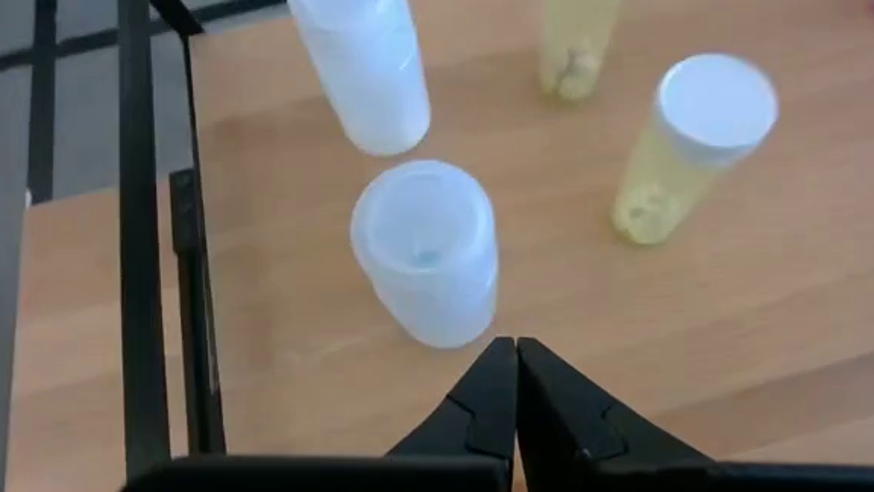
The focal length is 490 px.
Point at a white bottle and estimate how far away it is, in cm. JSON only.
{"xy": [360, 37], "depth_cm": 13.4}
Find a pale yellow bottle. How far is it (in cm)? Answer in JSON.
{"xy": [716, 104], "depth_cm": 11.4}
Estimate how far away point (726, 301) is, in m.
0.16
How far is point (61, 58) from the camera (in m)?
1.51
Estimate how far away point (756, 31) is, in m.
0.19
